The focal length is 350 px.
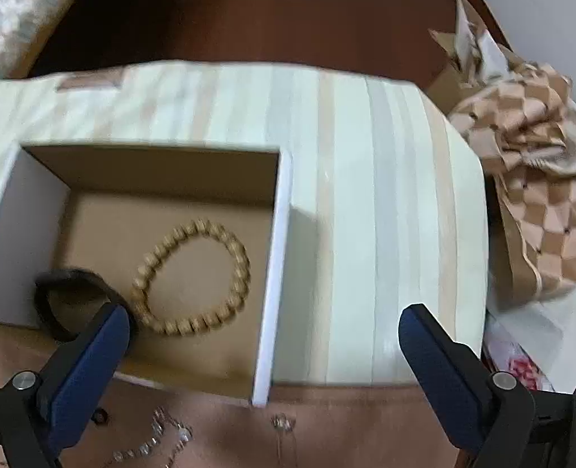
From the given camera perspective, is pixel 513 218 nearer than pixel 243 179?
No

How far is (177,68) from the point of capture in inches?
10.58

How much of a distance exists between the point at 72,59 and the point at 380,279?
3.753 ft

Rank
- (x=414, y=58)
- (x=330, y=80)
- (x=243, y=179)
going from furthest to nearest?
(x=414, y=58) → (x=330, y=80) → (x=243, y=179)

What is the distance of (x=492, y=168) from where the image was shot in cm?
44.0

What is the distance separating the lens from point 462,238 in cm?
22.0

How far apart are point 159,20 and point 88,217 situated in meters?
0.987

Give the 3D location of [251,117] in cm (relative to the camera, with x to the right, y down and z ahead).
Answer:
(-2.7, -8.7, 25.2)

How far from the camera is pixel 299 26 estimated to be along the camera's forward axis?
88.7 centimetres

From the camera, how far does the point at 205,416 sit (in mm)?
192

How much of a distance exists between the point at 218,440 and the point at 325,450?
66mm

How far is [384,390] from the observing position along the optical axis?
19.7 centimetres

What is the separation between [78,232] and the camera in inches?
8.86

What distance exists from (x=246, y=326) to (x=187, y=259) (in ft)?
0.189

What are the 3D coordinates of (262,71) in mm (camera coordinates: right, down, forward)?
(-20, -135, 267)

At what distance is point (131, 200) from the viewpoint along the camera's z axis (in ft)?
0.761

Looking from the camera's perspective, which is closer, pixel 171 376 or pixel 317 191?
pixel 171 376

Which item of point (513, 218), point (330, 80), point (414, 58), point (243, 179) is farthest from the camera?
point (414, 58)

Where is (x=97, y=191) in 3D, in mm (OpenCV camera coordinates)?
(-143, -30, 234)

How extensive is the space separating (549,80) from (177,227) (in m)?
0.618

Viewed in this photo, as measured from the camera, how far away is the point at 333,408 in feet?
0.637

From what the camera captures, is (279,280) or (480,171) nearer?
(279,280)

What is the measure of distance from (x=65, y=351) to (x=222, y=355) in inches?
5.35
